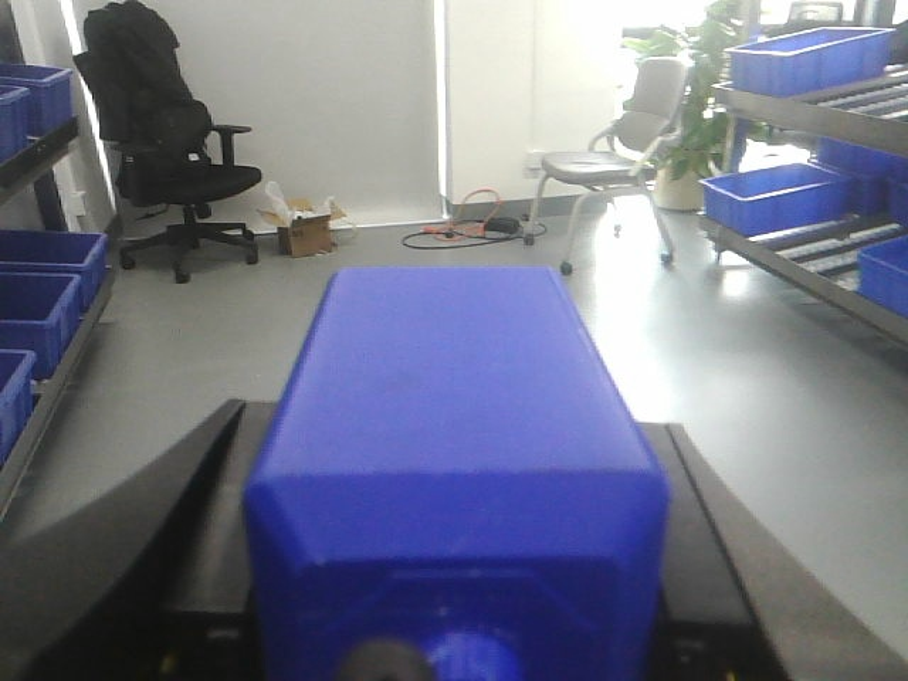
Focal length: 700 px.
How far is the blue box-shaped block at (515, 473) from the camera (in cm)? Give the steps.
True size ≈ 4.2 cm
Opposite edges: (251, 473), (663, 473)
Apparent size = 663 - 251 = 412 px
Depth = focal length · true size / apparent size = 700 · 4.2 / 412 = 7.1 cm
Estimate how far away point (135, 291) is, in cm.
288.1
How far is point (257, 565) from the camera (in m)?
0.071
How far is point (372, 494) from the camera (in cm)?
6.9
